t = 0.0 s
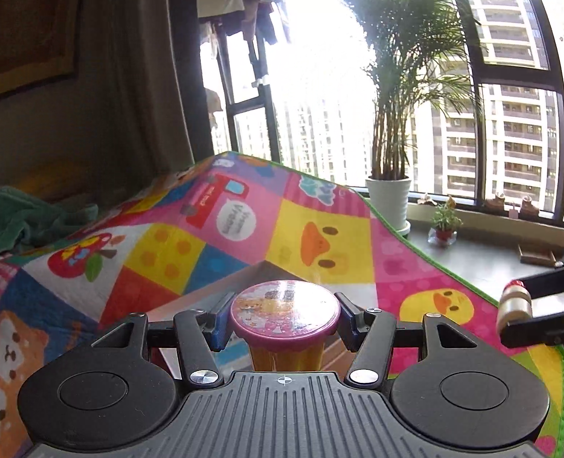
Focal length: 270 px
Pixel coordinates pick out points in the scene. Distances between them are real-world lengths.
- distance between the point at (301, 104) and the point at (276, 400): 2.76 meters
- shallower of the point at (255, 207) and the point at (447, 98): The point at (255, 207)
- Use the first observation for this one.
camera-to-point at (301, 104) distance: 2.50 meters
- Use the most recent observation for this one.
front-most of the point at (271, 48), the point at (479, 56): The point at (479, 56)
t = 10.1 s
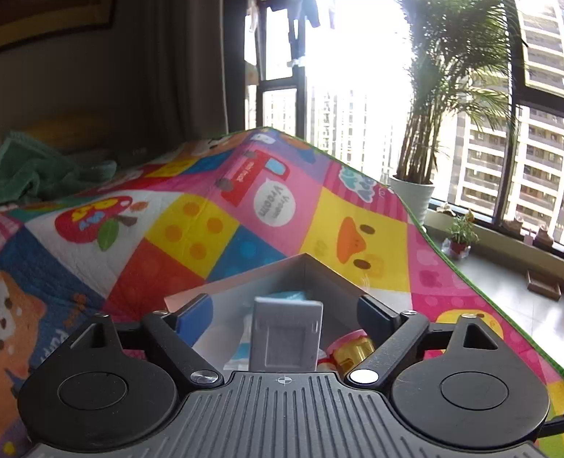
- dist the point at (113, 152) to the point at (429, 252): 0.91 meters
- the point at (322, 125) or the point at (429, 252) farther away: The point at (322, 125)
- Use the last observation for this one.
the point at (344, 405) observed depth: 0.05 meters
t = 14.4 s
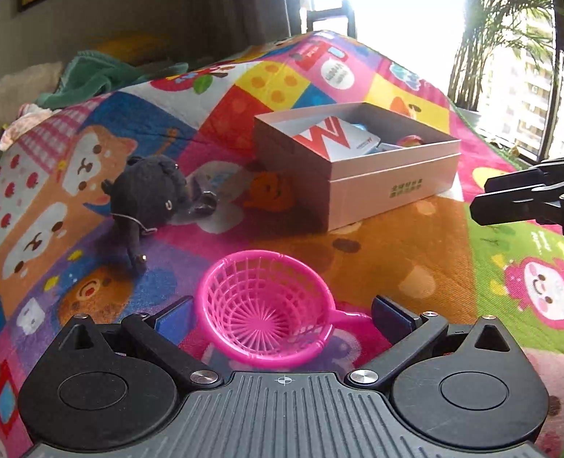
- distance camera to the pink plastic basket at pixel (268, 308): 0.17 meters
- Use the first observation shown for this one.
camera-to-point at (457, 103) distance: 1.41 meters
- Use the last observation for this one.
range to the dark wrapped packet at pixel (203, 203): 0.27 meters
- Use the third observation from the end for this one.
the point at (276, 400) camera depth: 0.05 meters
